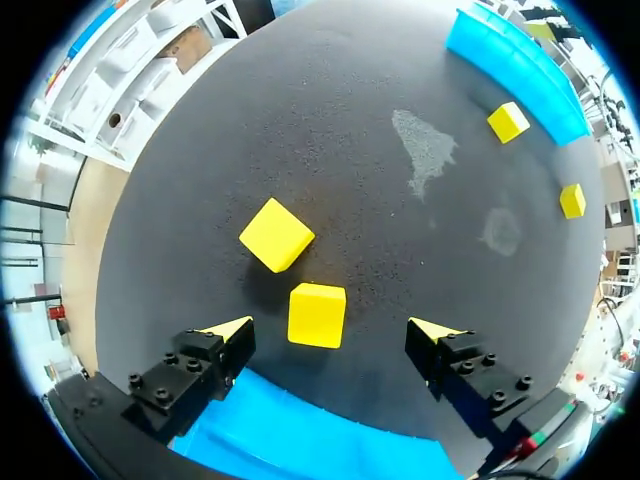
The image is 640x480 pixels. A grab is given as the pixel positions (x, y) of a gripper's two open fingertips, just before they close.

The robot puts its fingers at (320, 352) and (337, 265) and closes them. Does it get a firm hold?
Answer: Yes

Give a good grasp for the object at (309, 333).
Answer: [[279, 305], [359, 312]]

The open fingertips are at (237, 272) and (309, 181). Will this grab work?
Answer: Yes

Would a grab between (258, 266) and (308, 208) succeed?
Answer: Yes

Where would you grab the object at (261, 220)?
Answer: [[254, 212], [314, 264]]

